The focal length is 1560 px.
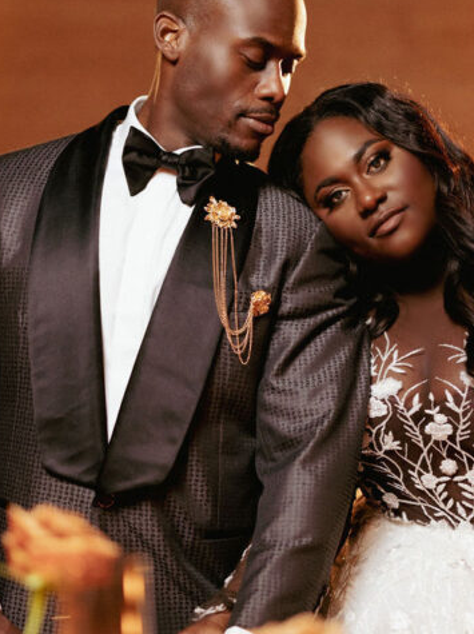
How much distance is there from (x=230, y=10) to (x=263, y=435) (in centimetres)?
58

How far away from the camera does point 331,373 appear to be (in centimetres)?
214

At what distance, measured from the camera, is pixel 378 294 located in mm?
2213

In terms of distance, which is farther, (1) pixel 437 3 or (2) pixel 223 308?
(1) pixel 437 3

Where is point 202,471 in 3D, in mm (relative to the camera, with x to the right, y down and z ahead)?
(-49, 217, 2174)

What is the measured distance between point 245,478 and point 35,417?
0.31 metres

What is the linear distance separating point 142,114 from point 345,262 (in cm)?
38

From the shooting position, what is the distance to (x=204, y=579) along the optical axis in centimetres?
219

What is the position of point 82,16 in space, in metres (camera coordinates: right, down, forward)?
(-0.57, -1.10, 5.89)

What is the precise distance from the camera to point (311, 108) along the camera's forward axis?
2185 mm

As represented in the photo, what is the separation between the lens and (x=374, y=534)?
221 centimetres

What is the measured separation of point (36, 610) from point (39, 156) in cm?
131

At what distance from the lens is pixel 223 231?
7.12 feet

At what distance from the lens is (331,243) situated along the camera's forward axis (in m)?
2.20

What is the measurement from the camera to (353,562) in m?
2.20

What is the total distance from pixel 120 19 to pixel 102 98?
29 centimetres

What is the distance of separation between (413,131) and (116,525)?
67cm

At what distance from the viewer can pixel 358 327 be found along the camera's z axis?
7.21 ft

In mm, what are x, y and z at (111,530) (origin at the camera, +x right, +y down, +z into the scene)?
(-175, 297, 2157)

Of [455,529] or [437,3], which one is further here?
[437,3]

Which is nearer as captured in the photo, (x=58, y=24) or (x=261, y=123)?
(x=261, y=123)
